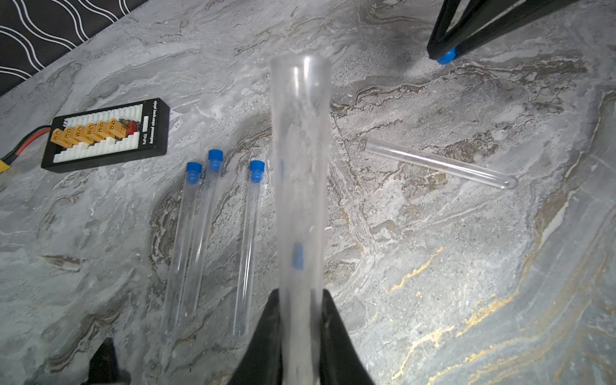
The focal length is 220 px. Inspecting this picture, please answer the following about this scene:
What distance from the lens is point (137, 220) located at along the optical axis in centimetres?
24.1

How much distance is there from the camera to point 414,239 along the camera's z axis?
0.211 m

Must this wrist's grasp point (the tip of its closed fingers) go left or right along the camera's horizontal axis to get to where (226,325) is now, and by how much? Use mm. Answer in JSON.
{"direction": "left", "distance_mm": 72}

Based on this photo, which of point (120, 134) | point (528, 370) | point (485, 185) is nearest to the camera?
point (528, 370)

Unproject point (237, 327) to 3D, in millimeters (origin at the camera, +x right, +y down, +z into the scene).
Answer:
(-62, 127, 199)

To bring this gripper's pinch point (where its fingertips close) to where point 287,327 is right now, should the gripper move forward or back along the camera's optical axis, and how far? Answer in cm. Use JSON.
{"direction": "back", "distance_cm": 2.6}

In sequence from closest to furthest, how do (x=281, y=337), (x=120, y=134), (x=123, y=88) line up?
(x=281, y=337)
(x=120, y=134)
(x=123, y=88)

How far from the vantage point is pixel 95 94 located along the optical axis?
30.8 cm

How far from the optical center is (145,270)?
0.223 meters

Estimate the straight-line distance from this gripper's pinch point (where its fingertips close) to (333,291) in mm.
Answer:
120

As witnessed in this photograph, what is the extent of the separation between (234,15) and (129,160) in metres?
0.255

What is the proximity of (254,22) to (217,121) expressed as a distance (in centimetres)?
16.8

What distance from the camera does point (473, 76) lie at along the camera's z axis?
0.262 meters

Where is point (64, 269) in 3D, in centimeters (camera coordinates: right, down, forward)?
(-25.5, 8.8, 23.0)

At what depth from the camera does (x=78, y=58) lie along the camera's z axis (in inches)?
13.29

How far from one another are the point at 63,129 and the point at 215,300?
277 mm

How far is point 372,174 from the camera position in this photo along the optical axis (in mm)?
235

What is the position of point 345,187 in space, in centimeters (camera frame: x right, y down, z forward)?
(4.4, 0.6, 23.3)

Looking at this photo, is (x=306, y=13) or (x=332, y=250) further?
(x=306, y=13)

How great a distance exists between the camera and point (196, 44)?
1.063 ft

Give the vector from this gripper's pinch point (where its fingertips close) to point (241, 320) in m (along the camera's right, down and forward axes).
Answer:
(-0.058, 0.070, 0.106)

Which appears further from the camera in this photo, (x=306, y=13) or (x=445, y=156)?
(x=306, y=13)

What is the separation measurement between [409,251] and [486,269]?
68 mm

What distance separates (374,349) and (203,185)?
0.746ft

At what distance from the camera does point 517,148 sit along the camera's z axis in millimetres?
231

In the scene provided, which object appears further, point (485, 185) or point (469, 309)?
point (485, 185)

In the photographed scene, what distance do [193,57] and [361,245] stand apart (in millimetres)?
332
